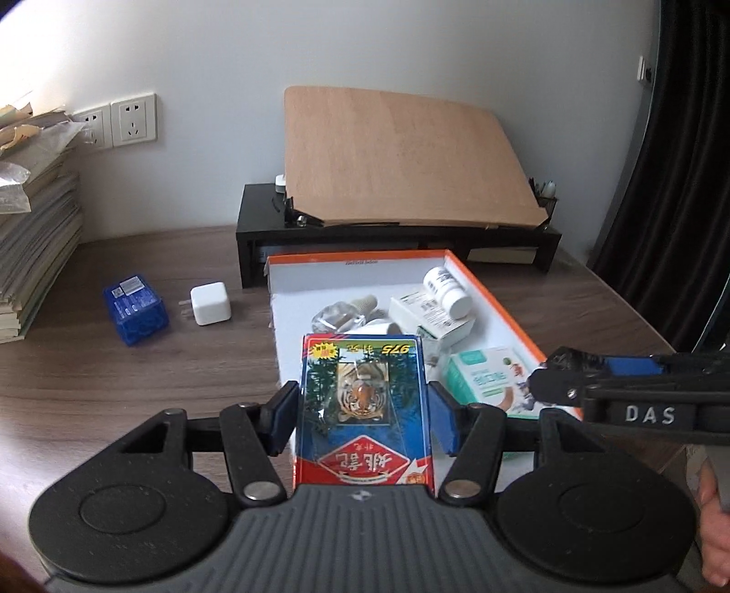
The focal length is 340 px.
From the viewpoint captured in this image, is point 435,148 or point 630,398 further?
point 435,148

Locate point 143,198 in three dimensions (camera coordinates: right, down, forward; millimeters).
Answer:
(-384, -196, 476)

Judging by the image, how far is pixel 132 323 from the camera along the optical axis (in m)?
0.291

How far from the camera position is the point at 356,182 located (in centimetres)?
40.5

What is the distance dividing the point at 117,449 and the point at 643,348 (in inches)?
22.75

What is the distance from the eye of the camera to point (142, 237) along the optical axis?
1.616 ft

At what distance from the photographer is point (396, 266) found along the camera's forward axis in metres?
0.416

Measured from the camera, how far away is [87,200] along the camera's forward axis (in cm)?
43.5

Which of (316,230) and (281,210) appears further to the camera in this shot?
(281,210)

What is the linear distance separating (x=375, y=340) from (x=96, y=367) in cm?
30.2

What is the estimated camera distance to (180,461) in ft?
0.217

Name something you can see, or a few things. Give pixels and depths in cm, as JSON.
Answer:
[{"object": "tabletop", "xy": [137, 379], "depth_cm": 26.6}]

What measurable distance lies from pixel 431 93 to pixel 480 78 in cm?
10.9

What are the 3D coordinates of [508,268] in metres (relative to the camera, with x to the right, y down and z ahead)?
(0.231, -0.069, 0.511)

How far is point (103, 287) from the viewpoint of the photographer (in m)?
0.370

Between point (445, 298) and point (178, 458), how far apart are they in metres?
0.300

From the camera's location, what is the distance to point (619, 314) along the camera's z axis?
0.448 metres

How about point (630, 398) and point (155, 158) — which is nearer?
point (630, 398)
